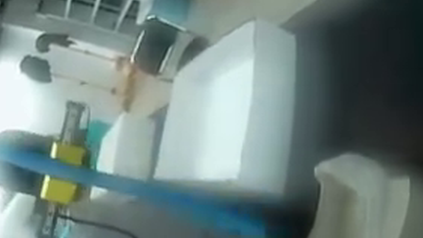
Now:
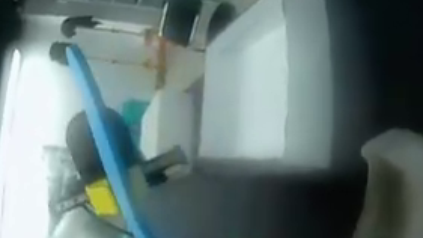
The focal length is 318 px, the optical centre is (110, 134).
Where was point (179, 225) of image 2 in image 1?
out of view
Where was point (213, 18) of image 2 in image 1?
[186, 50]
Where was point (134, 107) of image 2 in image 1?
[97, 127]
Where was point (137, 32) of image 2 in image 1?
[110, 57]
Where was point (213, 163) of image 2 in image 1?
[167, 184]
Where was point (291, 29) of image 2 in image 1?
[259, 60]
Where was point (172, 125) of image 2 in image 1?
[130, 149]
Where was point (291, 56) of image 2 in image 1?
[256, 84]
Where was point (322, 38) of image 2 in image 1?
[288, 72]
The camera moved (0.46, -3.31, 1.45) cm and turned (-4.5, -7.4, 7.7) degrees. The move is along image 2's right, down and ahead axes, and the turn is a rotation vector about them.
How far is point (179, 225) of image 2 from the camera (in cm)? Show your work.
Match in image 1: out of view, so can't triangulate
Depth by eye ≈ 116.7 cm
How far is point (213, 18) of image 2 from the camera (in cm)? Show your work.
Match in image 1: (186, 50)
Lens distortion: too large to triangulate
Depth by eye ≈ 154.3 cm
